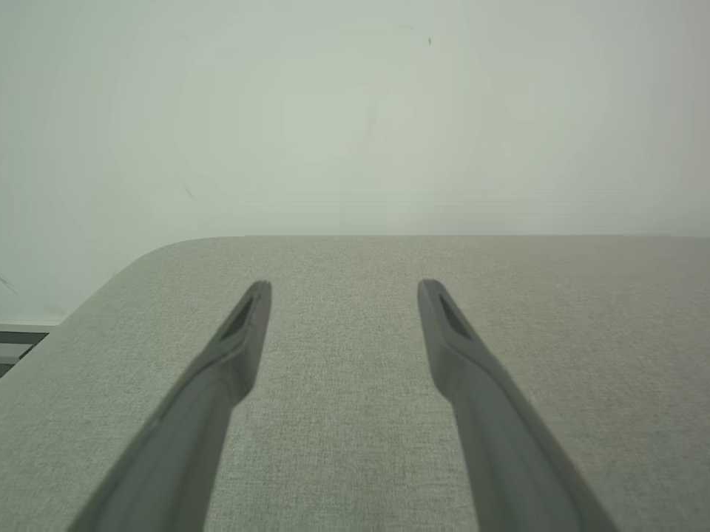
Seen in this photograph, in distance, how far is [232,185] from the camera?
0.634 m

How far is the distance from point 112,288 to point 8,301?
2.017 feet

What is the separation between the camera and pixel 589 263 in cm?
39.7

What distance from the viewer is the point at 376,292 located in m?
0.345

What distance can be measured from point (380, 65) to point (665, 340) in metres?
0.498

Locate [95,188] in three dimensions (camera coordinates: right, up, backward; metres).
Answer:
(-0.478, 0.145, -0.642)

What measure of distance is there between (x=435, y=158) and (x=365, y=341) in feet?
1.395

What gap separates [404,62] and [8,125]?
27.22 inches

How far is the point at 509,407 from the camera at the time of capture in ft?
0.226

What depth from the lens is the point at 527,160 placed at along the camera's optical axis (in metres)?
0.613

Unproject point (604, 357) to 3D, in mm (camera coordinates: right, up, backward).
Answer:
(184, -68, -266)

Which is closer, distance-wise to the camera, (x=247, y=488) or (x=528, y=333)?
(x=247, y=488)

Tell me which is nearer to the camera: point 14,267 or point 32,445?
point 32,445

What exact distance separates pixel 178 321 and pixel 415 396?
0.222m

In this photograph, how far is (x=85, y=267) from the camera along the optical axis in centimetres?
71.3

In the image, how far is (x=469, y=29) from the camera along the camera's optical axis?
534mm

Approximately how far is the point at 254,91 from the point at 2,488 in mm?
562

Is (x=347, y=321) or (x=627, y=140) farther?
(x=627, y=140)

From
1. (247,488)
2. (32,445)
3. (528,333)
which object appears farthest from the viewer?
(528,333)

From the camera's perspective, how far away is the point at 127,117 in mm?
590

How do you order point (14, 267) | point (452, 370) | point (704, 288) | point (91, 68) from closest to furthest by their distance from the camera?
point (452, 370) < point (704, 288) < point (91, 68) < point (14, 267)

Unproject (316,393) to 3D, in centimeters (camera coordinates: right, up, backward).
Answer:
(-2.6, -8.8, -24.3)

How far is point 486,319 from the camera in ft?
1.003
